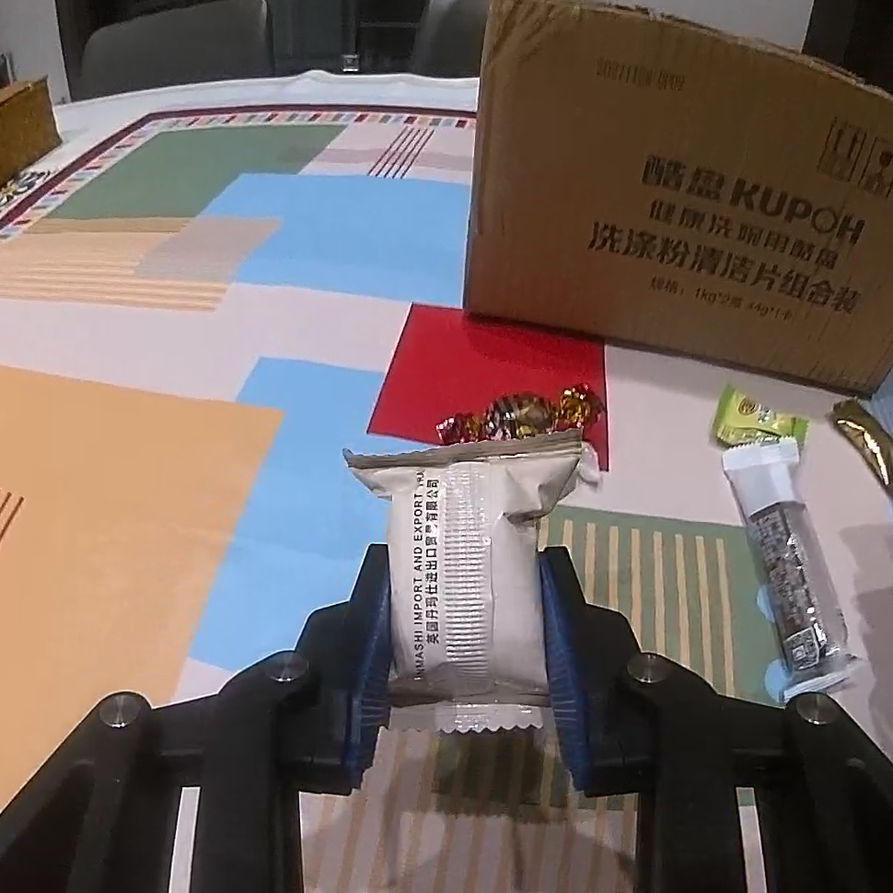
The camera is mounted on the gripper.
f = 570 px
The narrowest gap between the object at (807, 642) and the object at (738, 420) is 3.8 centimeters.
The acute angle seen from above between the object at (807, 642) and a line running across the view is 88°.
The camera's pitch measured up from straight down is 39°.
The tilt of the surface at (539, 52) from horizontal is 87°.
